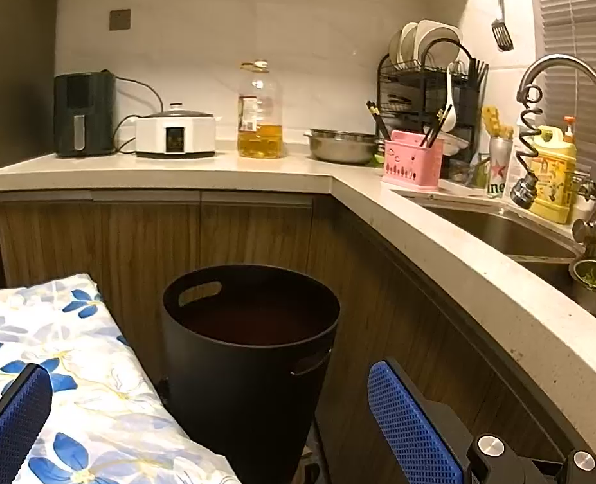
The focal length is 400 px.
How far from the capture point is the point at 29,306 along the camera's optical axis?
0.523m

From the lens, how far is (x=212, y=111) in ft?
4.669

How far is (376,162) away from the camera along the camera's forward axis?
151.3 centimetres

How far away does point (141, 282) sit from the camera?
101.6cm

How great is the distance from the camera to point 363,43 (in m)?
1.455

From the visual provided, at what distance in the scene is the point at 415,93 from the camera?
1.500 metres

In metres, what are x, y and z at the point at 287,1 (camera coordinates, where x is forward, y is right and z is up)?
(1.351, 0.006, 0.951)

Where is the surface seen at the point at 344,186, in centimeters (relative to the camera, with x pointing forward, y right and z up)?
(88.7, 10.9, 12.5)

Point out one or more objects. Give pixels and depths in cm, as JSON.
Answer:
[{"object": "sink", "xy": [536, 240], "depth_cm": 79.7}, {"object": "L-shaped counter", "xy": [439, 233], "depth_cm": 54.1}, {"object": "black round trash bin", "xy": [251, 362], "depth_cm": 37.9}]

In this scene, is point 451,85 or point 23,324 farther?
point 451,85

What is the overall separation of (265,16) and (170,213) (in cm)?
92.7

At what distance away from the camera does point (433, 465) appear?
0.264ft

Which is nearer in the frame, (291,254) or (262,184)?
(262,184)

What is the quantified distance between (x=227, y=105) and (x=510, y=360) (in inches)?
52.87

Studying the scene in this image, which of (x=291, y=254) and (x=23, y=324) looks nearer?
(x=23, y=324)

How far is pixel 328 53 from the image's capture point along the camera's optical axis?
56.88 inches

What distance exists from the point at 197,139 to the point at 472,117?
0.924 metres

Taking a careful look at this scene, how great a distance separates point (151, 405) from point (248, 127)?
104.9 cm
